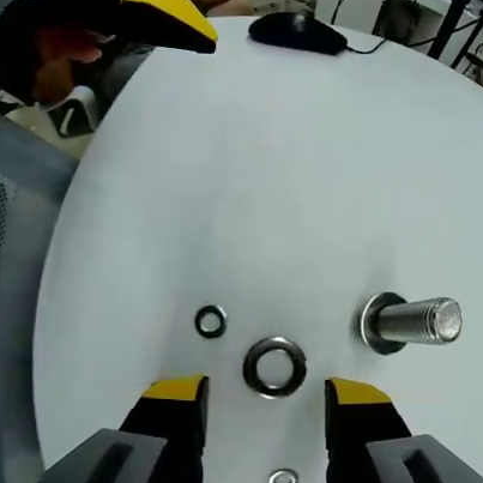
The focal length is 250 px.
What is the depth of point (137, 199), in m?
0.160
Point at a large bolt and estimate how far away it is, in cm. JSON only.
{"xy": [392, 321], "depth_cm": 10.9}
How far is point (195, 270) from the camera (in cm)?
14.9
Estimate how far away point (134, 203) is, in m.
0.159
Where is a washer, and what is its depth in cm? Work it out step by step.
Pixel: (275, 343)
Opposite edges: (243, 367), (306, 367)
Size in the image = 306 − 243 = 63 px
Actual size ≈ 3.5 cm
Distance from the camera = focal length × actual size / size in the image = 250 × 3.5 / 63 = 13.9 cm
